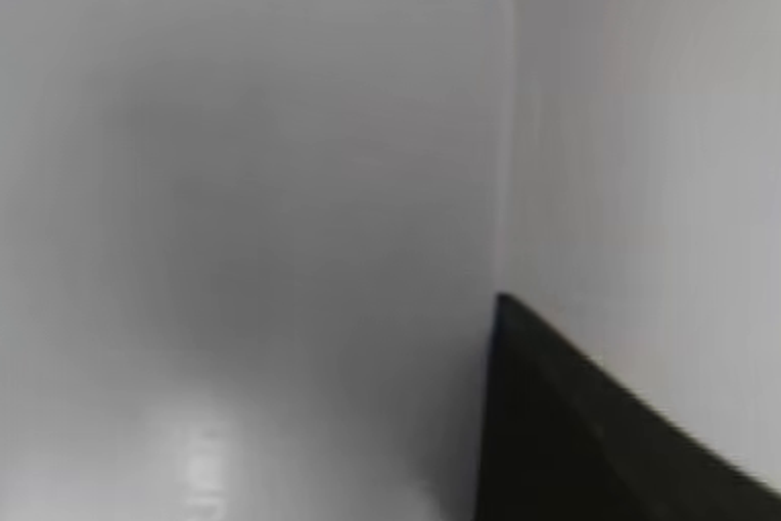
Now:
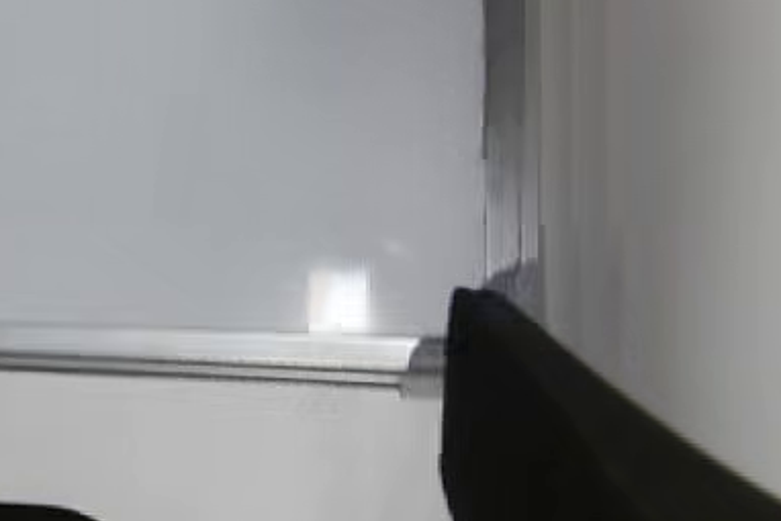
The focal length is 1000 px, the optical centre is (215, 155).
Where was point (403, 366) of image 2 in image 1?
out of view
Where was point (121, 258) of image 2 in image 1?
out of view
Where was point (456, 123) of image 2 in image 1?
out of view
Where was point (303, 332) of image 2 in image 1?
out of view
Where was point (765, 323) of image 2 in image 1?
out of view
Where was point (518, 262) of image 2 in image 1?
out of view
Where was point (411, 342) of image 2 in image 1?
out of view
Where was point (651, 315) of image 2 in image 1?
out of view
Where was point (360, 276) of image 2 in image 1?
out of view
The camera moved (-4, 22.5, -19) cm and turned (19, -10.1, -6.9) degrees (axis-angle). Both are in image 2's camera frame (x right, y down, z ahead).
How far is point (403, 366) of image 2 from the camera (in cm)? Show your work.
Match in image 1: out of view, so can't triangulate
Depth by eye: about 35.4 cm
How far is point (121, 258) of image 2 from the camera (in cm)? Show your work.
Match in image 1: out of view, so can't triangulate
Depth by eye: about 37.8 cm
